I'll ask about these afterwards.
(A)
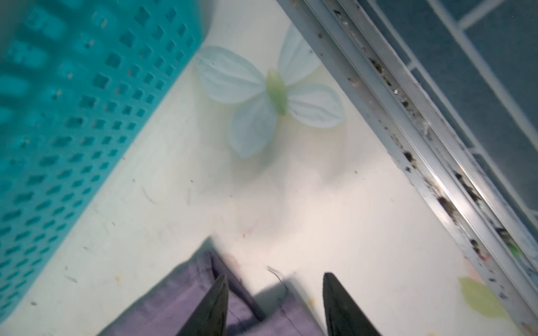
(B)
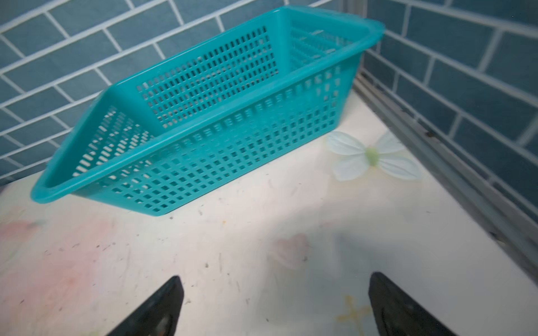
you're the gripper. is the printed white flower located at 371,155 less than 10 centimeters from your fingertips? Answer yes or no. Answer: No
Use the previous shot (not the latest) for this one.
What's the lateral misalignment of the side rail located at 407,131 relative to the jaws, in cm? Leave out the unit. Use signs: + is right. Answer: 12.0
